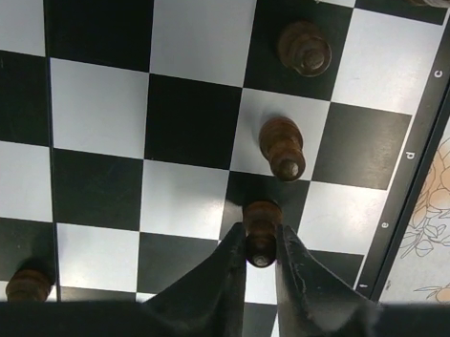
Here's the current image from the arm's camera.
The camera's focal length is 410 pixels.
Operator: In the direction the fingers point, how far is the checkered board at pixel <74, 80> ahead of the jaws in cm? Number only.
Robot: 3
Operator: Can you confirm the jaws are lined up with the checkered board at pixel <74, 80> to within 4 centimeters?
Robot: no
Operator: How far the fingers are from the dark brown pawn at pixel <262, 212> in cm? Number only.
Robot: 1
